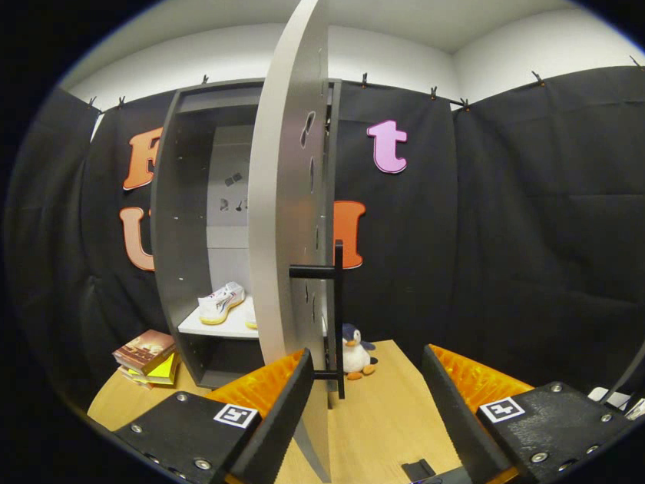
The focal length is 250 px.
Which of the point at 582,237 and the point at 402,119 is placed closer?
the point at 582,237

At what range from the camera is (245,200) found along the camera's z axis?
733 mm

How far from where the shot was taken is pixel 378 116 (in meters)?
0.961

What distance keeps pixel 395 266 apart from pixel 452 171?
0.567 metres

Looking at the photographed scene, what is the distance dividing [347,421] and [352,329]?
0.363 metres

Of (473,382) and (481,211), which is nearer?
(473,382)

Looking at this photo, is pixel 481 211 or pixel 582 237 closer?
pixel 582 237

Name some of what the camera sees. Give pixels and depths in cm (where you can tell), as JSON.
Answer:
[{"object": "black bar handle", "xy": [338, 307]}, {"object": "grey shoe cabinet", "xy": [191, 214], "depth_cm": 60.4}, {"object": "small penguin toy", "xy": [355, 351], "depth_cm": 72.8}, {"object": "white shelf", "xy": [218, 329], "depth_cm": 49.8}]

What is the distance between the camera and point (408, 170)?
99.0cm

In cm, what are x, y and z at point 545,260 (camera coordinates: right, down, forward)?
(74.5, 7.1, 60.3)

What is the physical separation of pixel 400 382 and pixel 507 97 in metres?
1.348

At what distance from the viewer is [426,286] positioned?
103.0 cm

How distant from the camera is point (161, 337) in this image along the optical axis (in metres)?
0.664

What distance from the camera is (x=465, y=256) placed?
994 millimetres

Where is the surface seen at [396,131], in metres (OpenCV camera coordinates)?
(0.302, -0.555, 0.965)

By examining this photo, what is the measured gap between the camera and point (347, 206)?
0.986m

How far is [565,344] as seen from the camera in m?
0.461

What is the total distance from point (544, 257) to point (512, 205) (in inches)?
10.64
